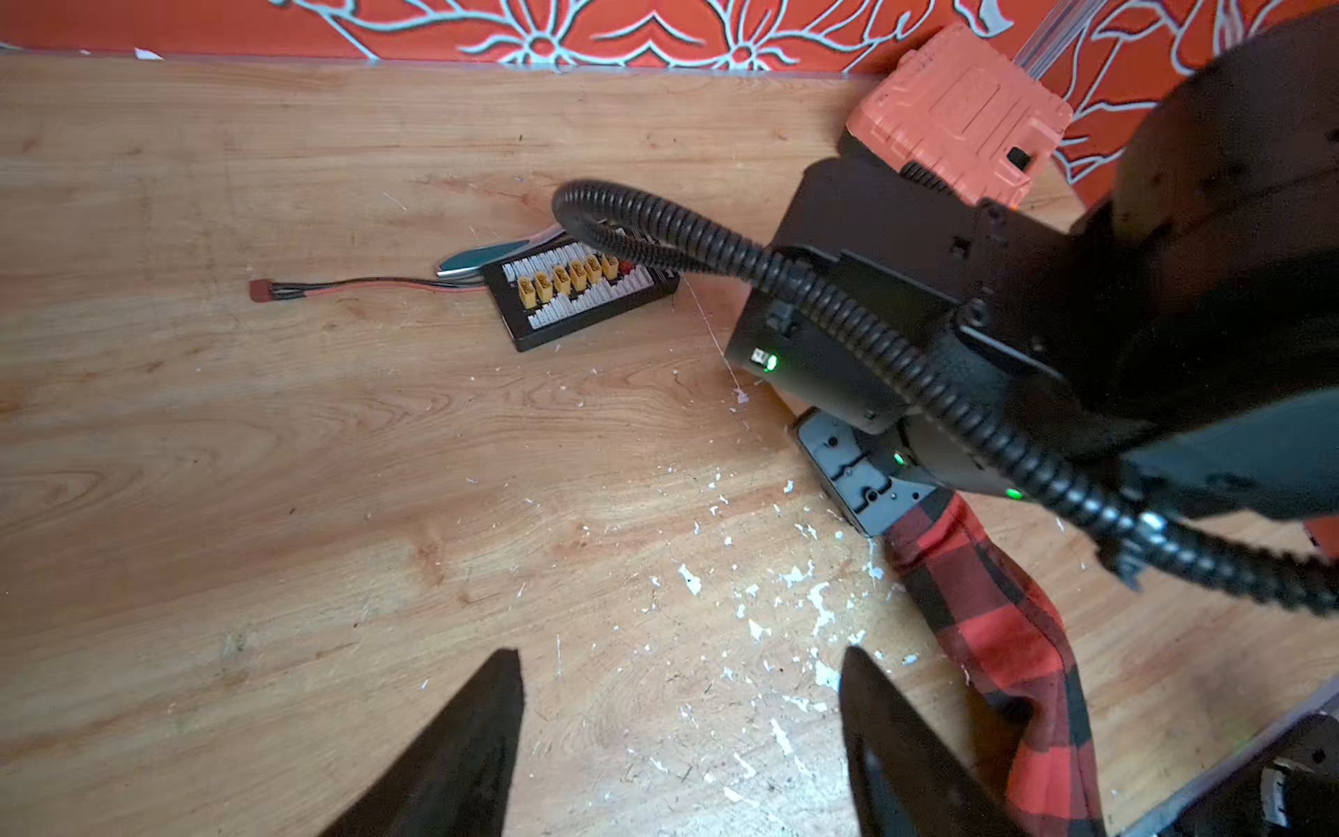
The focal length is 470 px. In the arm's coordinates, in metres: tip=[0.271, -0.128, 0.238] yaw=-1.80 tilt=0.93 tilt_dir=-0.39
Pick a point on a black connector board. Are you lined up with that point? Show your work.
Black connector board: at (611, 294)
Going straight down, the gripper lands at: (601, 654)
Offset right in the picture: about -0.009 m (as if seen from straight overhead; perspective puts the point's pixel right of the landing spot)
Offset up in the picture: about 0.237 m
Picture right, in the arm's axes = (cos(yaw), sin(yaw)) = (cos(-1.80), sin(-1.80)) = (-0.227, -0.974)
Picture up, in the arm's axes = (-sin(yaw), cos(yaw)) = (0.974, -0.227)
Move = offset right * picture right + offset up * picture up = -0.009 * (-0.227, -0.974) + 0.237 * (0.974, -0.227) = (0.233, -0.045) m
New position = tip + move = (0.271, -0.128) + (0.233, -0.045) = (0.504, -0.173) m
Distance to move = sqrt(0.233^2 + (-0.045)^2) = 0.237 m
Lined up (within 0.02 m)? 0.237 >= 0.02, so no
